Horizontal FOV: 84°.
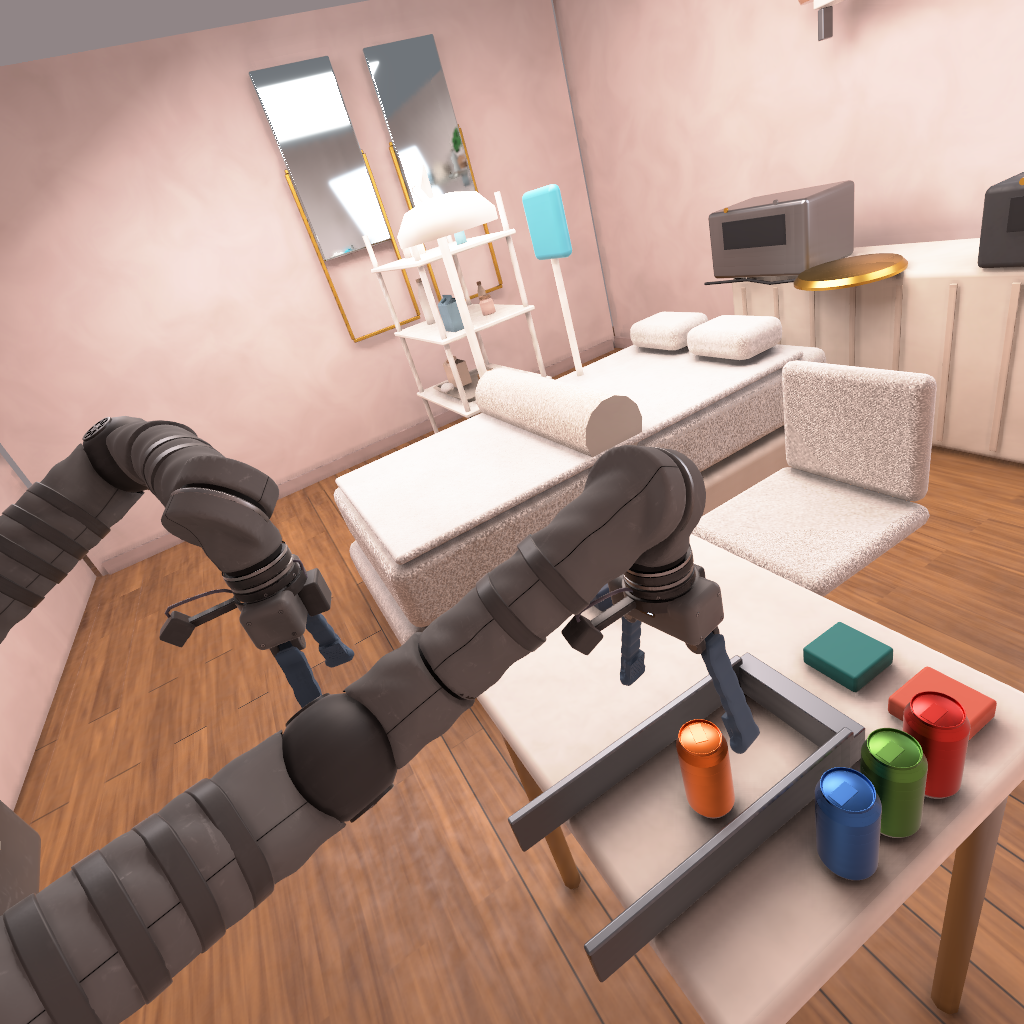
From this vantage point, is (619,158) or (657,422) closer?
(657,422)

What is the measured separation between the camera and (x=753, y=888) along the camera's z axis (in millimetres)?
598

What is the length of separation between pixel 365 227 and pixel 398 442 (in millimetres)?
1586

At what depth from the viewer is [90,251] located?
3429mm

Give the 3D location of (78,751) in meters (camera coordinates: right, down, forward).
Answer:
(-1.834, 1.013, 2.398)

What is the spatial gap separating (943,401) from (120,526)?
15.983ft

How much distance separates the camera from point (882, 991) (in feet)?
3.59

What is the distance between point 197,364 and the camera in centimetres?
387.0

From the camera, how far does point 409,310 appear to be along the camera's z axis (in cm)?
441.1

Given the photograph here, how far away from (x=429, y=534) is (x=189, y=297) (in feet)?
9.84

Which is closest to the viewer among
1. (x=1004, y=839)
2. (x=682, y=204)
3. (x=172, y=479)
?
(x=172, y=479)

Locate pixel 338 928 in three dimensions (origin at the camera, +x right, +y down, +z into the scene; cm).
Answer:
(-45.2, 108.5, 147.6)

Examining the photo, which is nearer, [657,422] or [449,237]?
[657,422]

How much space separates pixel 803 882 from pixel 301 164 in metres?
4.43

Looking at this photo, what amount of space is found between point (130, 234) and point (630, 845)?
14.142 ft

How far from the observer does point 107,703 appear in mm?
2643

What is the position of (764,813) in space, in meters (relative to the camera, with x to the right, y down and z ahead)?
(0.272, 0.324, 0.609)

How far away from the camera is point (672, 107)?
3763mm

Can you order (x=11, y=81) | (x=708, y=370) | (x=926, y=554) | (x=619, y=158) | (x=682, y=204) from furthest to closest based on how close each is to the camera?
(x=619, y=158) > (x=682, y=204) > (x=11, y=81) > (x=708, y=370) > (x=926, y=554)

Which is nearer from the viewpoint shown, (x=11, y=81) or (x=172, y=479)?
(x=172, y=479)

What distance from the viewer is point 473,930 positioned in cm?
138.4

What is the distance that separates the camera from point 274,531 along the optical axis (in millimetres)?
530

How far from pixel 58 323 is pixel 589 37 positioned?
408.3 centimetres
